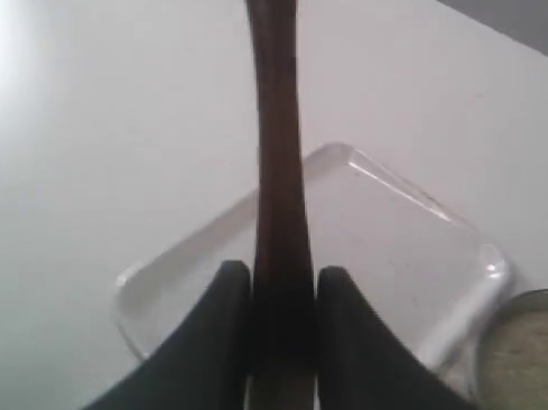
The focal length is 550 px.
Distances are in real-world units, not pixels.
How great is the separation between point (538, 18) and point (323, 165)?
0.793 metres

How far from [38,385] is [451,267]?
0.307m

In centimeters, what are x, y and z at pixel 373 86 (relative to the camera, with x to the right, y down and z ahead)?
(10.8, -12.8, 58.6)

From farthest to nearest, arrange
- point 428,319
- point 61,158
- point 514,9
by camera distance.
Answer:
point 514,9
point 61,158
point 428,319

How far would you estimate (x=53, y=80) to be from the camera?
605mm

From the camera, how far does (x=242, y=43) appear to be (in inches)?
25.41

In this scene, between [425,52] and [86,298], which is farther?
[425,52]

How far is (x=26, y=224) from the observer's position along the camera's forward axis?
18.84 inches

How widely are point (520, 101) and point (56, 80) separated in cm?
49.6

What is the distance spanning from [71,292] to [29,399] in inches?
3.13

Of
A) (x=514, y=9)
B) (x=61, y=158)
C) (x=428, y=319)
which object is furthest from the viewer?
(x=514, y=9)

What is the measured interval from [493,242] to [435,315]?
0.283 ft

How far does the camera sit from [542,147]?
519mm

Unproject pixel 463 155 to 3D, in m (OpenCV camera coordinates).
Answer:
(0.178, -0.047, 0.514)

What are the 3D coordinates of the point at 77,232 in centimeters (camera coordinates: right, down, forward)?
(-16.4, 2.2, 47.1)

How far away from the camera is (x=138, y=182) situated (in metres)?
0.504

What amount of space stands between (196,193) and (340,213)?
0.128 m

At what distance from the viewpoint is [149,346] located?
40.2 cm

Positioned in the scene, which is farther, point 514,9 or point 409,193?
point 514,9

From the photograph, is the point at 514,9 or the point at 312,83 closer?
the point at 312,83

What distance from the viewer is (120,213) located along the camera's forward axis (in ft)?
1.583

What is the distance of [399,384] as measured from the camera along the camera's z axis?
0.238 ft

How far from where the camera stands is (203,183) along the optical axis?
0.501 metres
